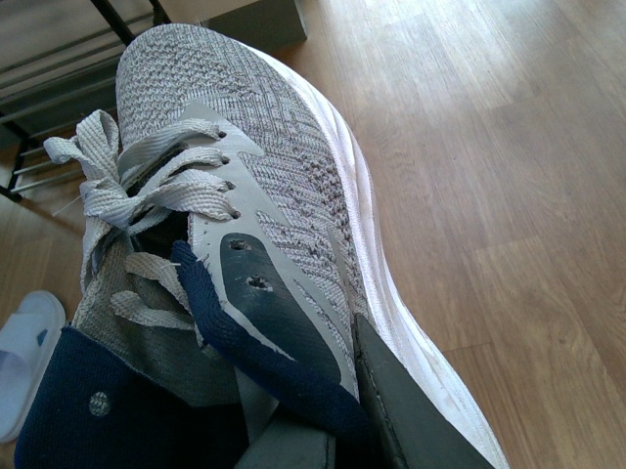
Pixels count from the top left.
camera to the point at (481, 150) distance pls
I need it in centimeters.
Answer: The point at (481, 150) sits about 64.0 cm away.
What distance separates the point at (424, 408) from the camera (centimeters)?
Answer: Approximately 6.5 cm.
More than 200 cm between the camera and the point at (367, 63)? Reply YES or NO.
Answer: NO
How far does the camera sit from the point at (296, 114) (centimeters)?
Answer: It's about 14.0 cm away.
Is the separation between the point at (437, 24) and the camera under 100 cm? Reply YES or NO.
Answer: YES
